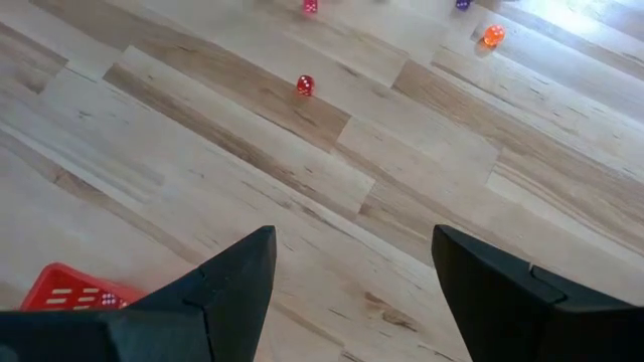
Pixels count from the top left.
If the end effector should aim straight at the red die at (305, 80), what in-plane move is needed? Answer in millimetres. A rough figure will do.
left: 33 mm; up: 35 mm
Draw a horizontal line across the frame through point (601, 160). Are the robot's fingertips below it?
yes
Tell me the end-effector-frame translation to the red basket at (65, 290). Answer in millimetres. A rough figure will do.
left: 200 mm; down: 100 mm; forward: 95 mm
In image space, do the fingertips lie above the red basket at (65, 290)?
yes
